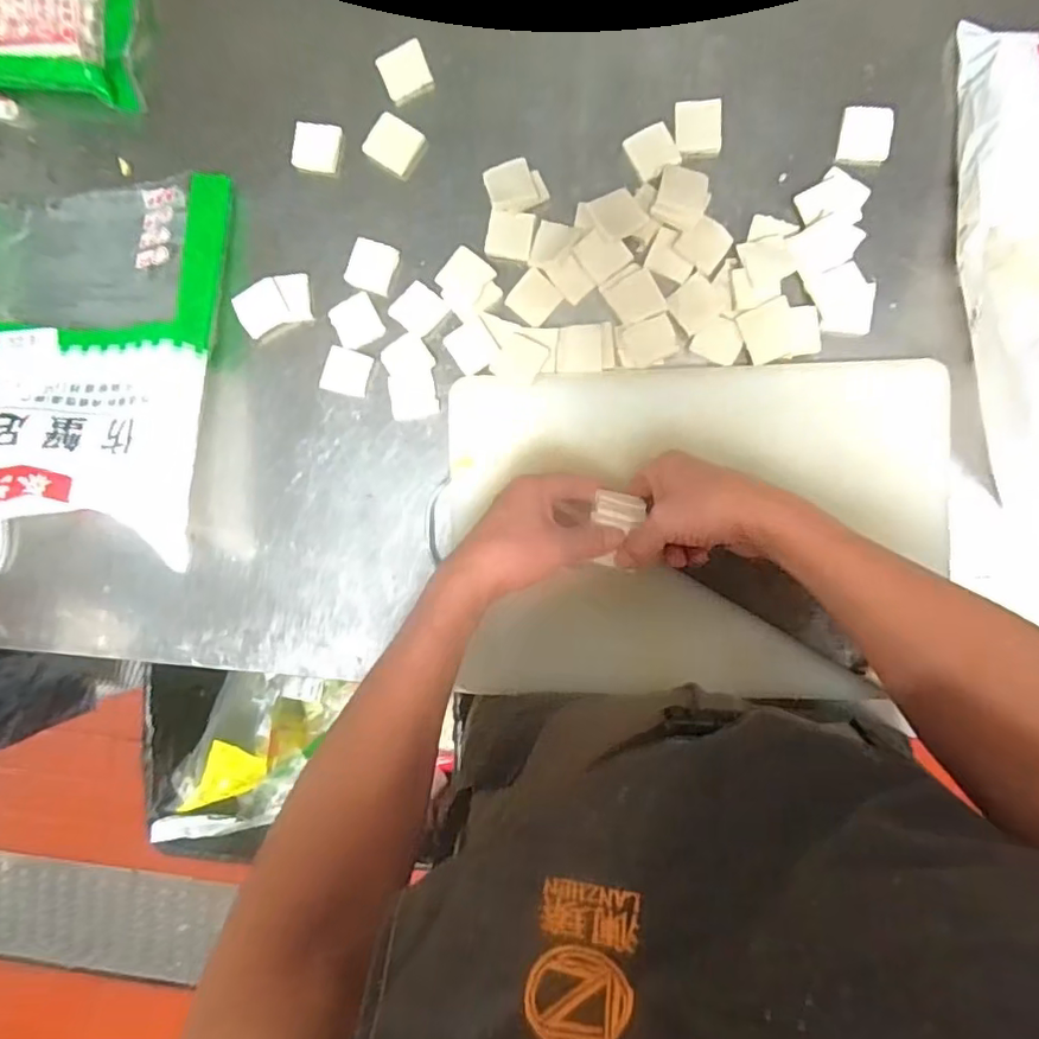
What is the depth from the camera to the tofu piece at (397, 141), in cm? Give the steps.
Edge pixels: (370, 130), (417, 160)
True span across the line of sight ≈ 5.4 cm
Span in pixels = √((417 − 370)² + (160 − 130)²) = 56 px
Focal length ≈ 680 px
Depth = focal length × true span / span in pixels = 680 × 5.4 / 56 = 65.6 cm
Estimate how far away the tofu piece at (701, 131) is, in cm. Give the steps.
Edge pixels: (698, 100), (698, 157)
True span across the line of sight ≈ 5.1 cm
Span in pixels = 157 − 100 = 57 px
Depth = focal length × true span / span in pixels = 680 × 5.1 / 57 = 60.8 cm
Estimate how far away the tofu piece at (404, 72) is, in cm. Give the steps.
Edge pixels: (393, 48), (415, 98)
True span across the line of sight ≈ 5.1 cm
Span in pixels = √((415 − 393)² + (98 − 48)²) = 55 px
Depth = focal length × true span / span in pixels = 680 × 5.1 / 55 = 63.1 cm
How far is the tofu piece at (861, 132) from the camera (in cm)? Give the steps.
Edge pixels: (864, 106), (864, 165)
True span across the line of sight ≈ 5.2 cm
Span in pixels = 165 − 106 = 59 px
Depth = focal length × true span / span in pixels = 680 × 5.2 / 59 = 59.9 cm
